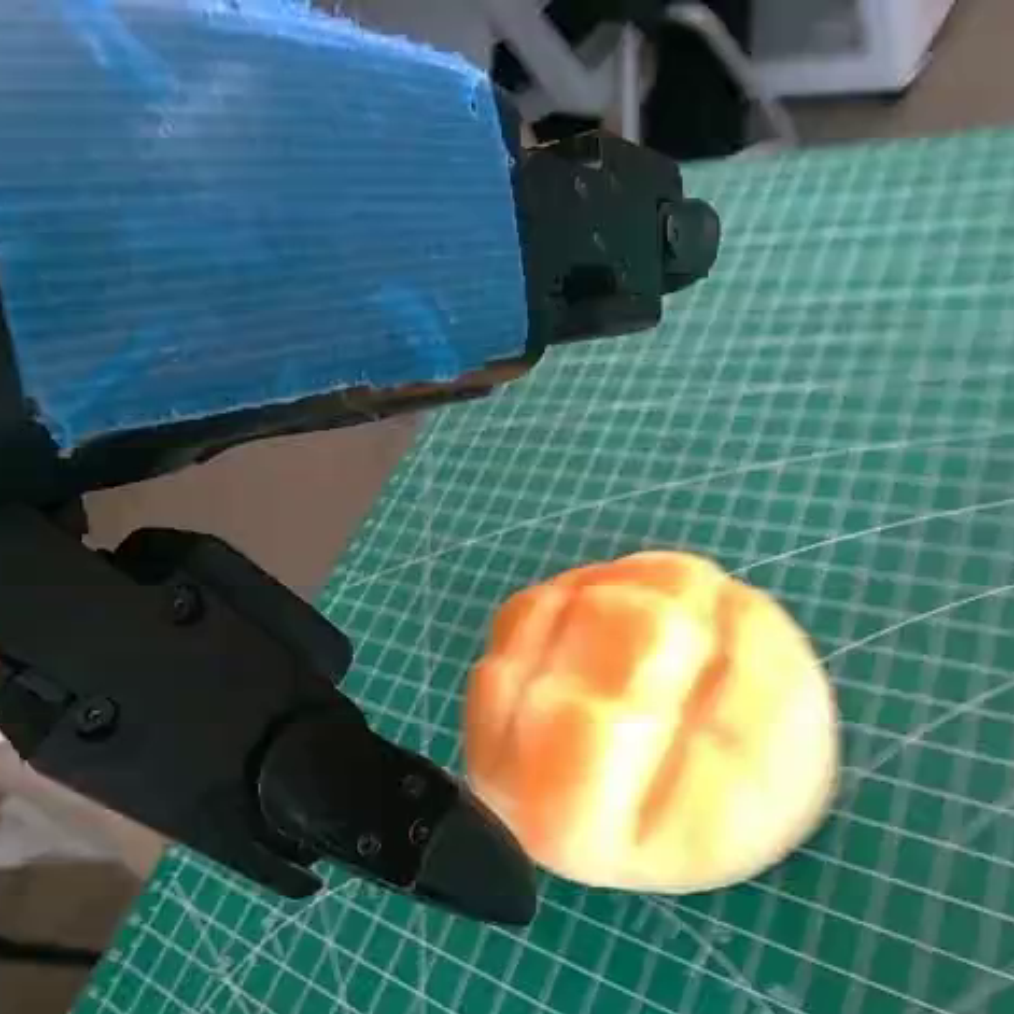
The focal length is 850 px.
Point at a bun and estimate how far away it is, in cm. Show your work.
Position in the image: (653, 722)
Endpoints: (463, 723), (838, 723)
Size in the image = 838 - 463 = 375 px
True size ≈ 7.5 cm
Depth = focal length * true size / size in the image = 850 * 7.5 / 375 = 17.0 cm
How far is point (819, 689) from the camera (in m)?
0.162
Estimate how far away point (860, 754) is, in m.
0.181
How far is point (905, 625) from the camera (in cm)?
19.3
